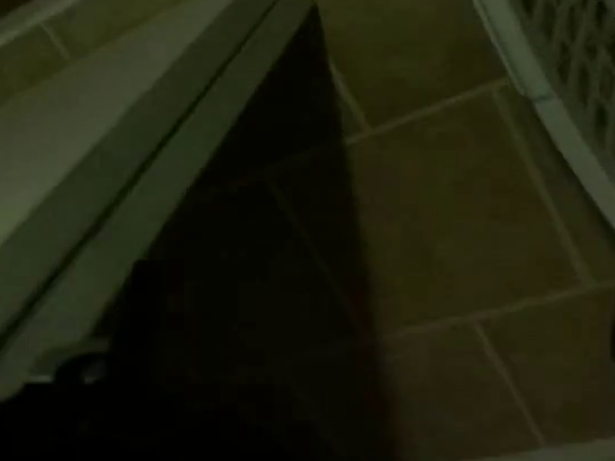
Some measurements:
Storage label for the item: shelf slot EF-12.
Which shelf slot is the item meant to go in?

Slot EF-12

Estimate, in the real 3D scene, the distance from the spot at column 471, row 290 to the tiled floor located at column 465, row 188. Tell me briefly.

~0.150 meters

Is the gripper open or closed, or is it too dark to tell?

It is too dark to tell whether the gripper is open or closed.

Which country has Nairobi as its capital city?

Kenya

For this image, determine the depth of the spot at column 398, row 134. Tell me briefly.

0.967 meters from the camera.

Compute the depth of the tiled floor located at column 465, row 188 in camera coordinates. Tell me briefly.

Around 0.989 meters.

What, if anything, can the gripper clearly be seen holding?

Nothing can clearly be seen in the gripper, as that part of the view is very dark.

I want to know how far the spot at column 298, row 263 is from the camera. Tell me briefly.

Maybe 1.093 meters.

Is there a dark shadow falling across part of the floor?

Yes, a dark shadow covers part of the floor.

